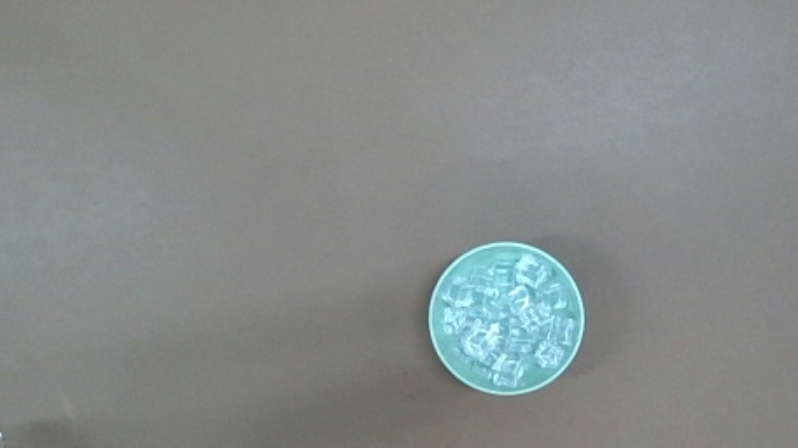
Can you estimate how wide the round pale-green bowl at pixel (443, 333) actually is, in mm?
136 mm.

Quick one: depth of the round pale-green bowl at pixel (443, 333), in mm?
600 mm.

